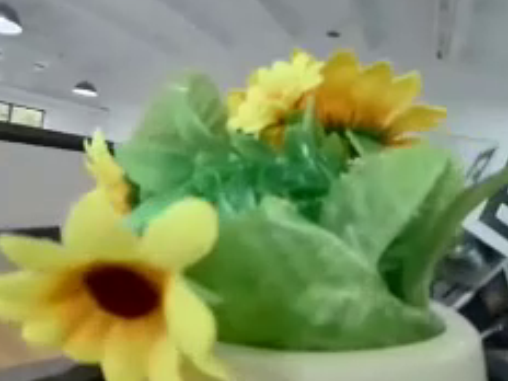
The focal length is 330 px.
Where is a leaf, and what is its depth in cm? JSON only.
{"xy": [384, 187], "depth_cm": 7.5}
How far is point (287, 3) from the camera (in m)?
4.444
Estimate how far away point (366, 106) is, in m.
0.096
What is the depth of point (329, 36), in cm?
514.6
